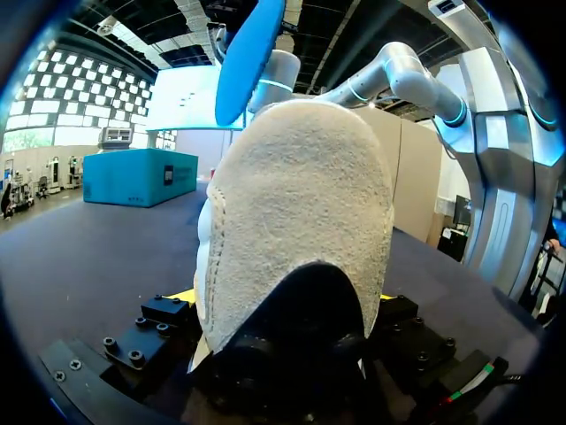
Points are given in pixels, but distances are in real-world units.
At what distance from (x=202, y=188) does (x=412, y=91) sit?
83.4 cm

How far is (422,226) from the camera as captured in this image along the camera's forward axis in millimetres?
2252

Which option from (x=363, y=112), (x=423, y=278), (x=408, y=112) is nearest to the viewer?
(x=423, y=278)

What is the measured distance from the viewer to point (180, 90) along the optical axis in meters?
1.204

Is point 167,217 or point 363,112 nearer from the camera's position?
point 167,217

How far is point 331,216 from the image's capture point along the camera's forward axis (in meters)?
0.056

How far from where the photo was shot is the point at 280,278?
53mm

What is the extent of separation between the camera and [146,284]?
0.127 meters

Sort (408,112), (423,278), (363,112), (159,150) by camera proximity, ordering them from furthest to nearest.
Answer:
(408,112) → (363,112) → (159,150) → (423,278)

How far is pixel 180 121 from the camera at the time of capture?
128.7 centimetres

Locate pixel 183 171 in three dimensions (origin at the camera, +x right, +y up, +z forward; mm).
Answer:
(-325, 151, 550)

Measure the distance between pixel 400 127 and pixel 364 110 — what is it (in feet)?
1.851

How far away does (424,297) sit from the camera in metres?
0.146

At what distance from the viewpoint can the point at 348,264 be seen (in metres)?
0.056

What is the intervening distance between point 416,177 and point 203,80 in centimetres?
281.1

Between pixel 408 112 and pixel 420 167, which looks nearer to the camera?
pixel 420 167

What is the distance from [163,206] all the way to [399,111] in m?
5.656

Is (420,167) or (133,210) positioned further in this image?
(420,167)

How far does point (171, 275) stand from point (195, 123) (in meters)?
1.572

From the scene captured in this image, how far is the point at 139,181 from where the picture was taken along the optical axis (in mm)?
341

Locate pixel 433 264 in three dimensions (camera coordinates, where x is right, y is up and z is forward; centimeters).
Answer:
(25.4, -7.9, 22.7)

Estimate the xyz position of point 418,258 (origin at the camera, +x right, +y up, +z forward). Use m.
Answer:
(0.231, -0.071, 0.247)

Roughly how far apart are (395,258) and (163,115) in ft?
6.017
